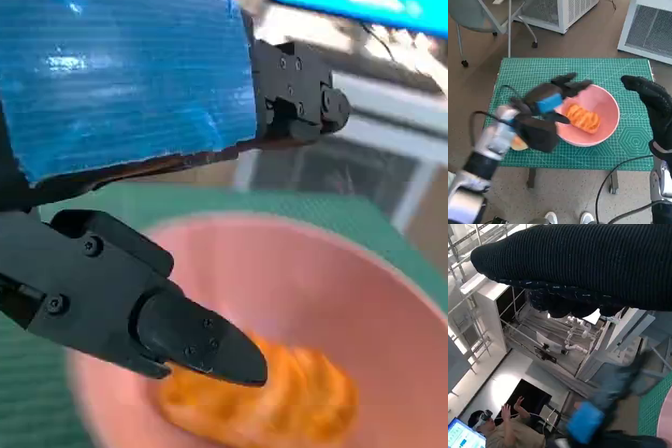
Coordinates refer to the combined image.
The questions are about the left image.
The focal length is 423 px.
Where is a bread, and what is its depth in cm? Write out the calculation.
Location: (271, 409)
Edges: (175, 367), (352, 426)
Span in the image = sqrt((352 - 175)**2 + (426 - 367)**2) = 187 px
Actual span ~ 9.8 cm
Depth = focal length * actual span / span in the image = 423 * 9.8 / 187 = 22.2 cm
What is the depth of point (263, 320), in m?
0.30
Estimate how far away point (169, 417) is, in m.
0.22
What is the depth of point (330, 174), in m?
1.43
